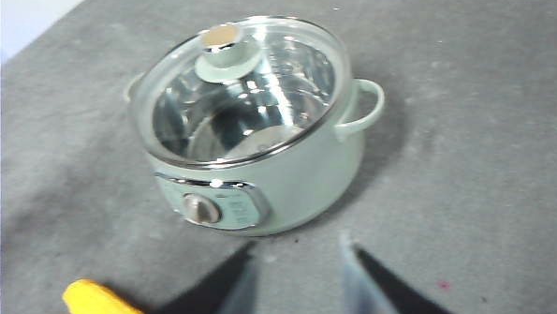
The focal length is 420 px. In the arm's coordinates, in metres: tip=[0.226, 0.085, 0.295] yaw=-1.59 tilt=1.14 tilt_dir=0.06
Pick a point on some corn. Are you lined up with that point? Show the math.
Corn: pixel (97, 305)
Going straight down, the gripper lands: below the image
Offset right in the image ≈ -0.255 m
Offset up in the image ≈ 0.123 m
Image right, in the arm's axes = (cos(yaw), sin(yaw)) = (cos(-1.59), sin(-1.59)) = (-0.019, -1.000)
Image up, in the arm's axes = (-sin(yaw), cos(yaw)) = (1.000, -0.019)
Move = offset right × image right + offset up × image up = -0.255 × (-0.019, -1.000) + 0.123 × (1.000, -0.019) = (0.128, 0.253) m
Target = tip + move = (0.226, 0.085) + (0.128, 0.253) = (0.354, 0.338) m
Length of the move = √(0.128² + 0.253²) = 0.284 m
Lined up (within 0.02 m)? 0.284 ≥ 0.02, so no
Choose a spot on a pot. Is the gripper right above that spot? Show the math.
Pot: pixel (272, 179)
Going straight down, the gripper lands: below the image
Offset right in the image ≈ -0.060 m
Offset up in the image ≈ 0.188 m
Image right, in the arm's axes = (cos(yaw), sin(yaw)) = (cos(-1.59), sin(-1.59)) = (-0.019, -1.000)
Image up, in the arm's axes = (-sin(yaw), cos(yaw)) = (1.000, -0.019)
Move = offset right × image right + offset up × image up = -0.060 × (-0.019, -1.000) + 0.188 × (1.000, -0.019) = (0.189, 0.056) m
Target = tip + move = (0.226, 0.085) + (0.189, 0.056) = (0.415, 0.141) m
Length of the move = √(0.189² + 0.056²) = 0.197 m
Lined up (within 0.02 m)? 0.197 ≥ 0.02, so no
